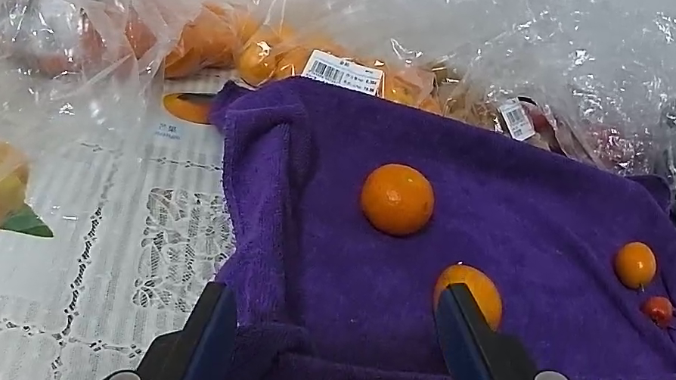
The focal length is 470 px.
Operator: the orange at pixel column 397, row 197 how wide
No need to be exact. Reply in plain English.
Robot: A grasp on the orange at pixel column 397, row 197 requires a jaw opening of about 0.04 m.
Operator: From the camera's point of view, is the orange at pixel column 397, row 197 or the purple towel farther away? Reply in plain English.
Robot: Depth comparison of the purple towel and the orange at pixel column 397, row 197: the farther is the orange.
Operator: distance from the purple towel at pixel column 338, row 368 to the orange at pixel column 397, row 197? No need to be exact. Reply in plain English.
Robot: Between the purple towel at pixel column 338, row 368 and the orange at pixel column 397, row 197, the distance is 0.12 m.
